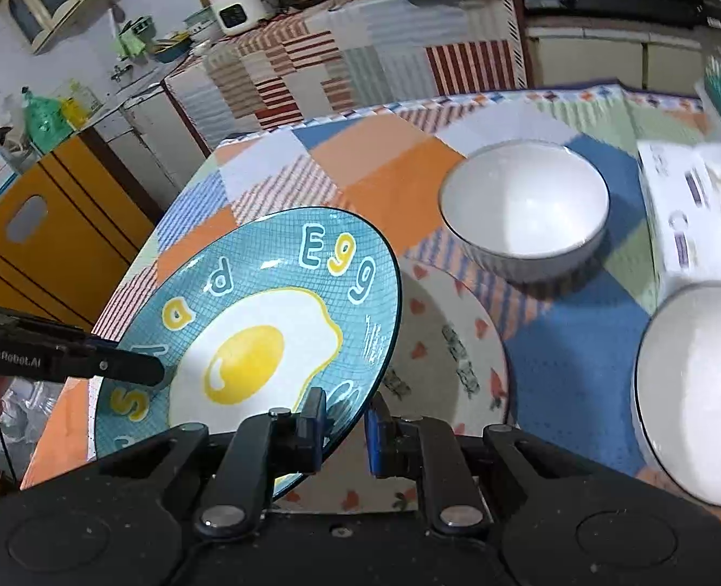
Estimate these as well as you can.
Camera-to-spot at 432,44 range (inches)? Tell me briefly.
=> The depth is 39.7 inches.
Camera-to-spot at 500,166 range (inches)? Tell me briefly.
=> The depth is 11.3 inches.
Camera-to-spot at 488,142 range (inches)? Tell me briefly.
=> The depth is 15.2 inches.
